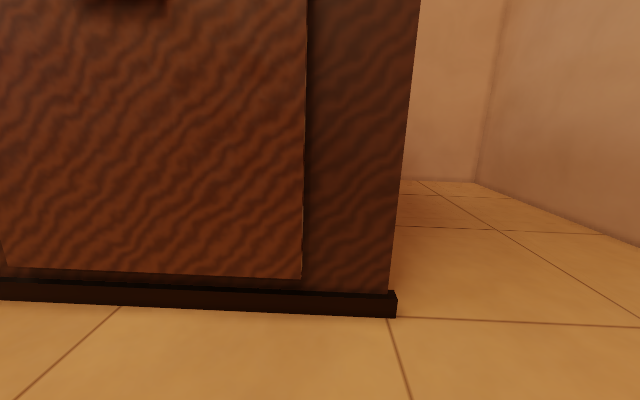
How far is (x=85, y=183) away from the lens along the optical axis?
1.825 feet

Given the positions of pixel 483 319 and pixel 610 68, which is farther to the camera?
pixel 610 68

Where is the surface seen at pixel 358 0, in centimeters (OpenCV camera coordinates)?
(6.8, -35.4, 49.3)

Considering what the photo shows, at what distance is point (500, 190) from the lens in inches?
77.86

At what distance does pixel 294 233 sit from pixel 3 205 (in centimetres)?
60.3

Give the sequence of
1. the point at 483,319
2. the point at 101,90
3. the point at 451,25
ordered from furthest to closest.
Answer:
the point at 451,25
the point at 483,319
the point at 101,90

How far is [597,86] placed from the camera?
4.256 feet

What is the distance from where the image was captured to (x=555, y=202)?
59.25 inches

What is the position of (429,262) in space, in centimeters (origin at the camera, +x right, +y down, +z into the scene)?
(36.1, 20.6, 91.6)

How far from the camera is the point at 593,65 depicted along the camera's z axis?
132.1cm

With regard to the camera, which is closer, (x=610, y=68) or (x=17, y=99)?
(x=17, y=99)

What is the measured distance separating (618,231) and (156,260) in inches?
67.76

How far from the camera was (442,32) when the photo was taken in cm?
204.8

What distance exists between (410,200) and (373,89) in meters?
1.263

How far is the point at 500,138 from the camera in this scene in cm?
200.2

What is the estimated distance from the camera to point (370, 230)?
0.606 meters

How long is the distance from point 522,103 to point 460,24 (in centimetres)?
75.8

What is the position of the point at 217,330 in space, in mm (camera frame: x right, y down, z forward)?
(-215, 274, 583)

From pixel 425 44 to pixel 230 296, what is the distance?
7.305ft

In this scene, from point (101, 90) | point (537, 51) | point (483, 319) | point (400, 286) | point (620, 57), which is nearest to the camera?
point (101, 90)

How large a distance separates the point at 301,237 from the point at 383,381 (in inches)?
11.62

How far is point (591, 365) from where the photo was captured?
20.90 inches

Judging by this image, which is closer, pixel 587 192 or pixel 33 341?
pixel 33 341
